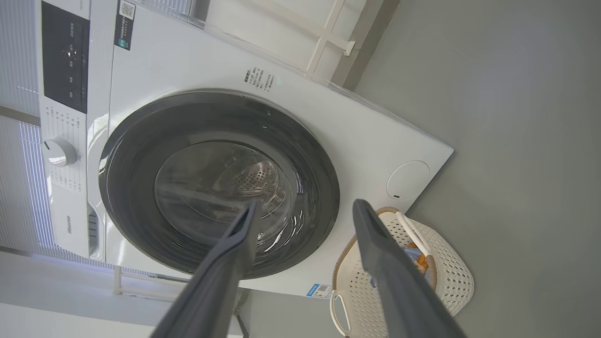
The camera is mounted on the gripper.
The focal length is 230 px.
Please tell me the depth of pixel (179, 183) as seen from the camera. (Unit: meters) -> 0.488 meters
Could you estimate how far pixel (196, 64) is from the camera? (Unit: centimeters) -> 35.7 centimeters
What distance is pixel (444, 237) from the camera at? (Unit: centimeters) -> 48.6 centimeters
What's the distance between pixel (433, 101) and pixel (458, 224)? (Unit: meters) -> 0.344 meters
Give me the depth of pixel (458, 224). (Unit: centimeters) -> 46.6 centimeters
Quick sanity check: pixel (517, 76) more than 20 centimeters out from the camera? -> yes
